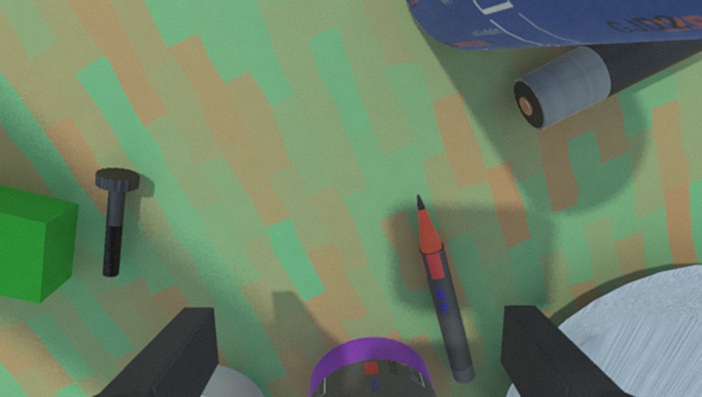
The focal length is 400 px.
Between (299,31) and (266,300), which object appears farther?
(266,300)

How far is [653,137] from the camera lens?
0.544 feet

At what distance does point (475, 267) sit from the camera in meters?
0.18

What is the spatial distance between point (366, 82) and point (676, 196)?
14.4cm

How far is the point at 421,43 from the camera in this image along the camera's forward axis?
5.86 inches

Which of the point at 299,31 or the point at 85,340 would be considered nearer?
the point at 299,31

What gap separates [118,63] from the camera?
0.15 m

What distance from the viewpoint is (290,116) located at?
0.15 metres

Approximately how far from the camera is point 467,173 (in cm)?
16.6

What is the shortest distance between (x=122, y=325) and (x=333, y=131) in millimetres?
129

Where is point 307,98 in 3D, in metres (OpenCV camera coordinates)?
(-0.016, -0.038, 0.153)

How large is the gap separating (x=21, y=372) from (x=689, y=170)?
0.31 m

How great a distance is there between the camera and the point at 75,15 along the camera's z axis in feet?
0.46

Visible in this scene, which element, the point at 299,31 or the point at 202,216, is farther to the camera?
the point at 202,216

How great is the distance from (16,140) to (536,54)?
198 millimetres

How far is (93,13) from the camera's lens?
14.0cm

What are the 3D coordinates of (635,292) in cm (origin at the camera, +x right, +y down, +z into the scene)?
(11.9, 3.9, 16.9)
